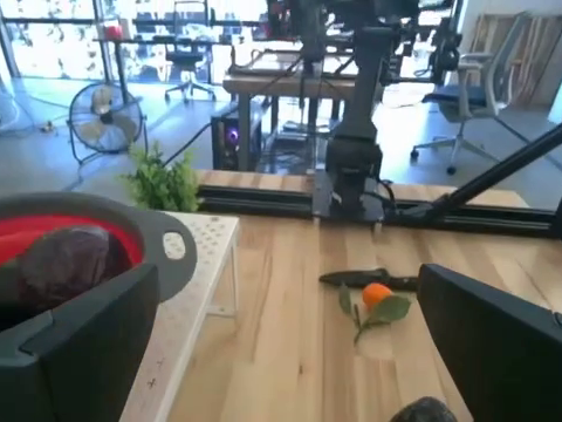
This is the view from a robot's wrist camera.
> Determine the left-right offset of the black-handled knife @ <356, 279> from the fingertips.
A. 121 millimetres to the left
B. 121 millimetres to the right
B
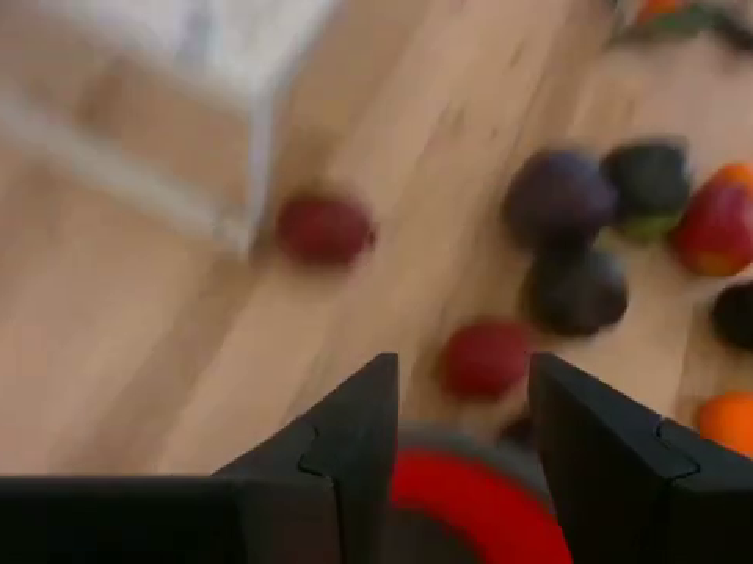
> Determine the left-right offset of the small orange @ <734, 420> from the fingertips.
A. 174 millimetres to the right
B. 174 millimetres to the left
A
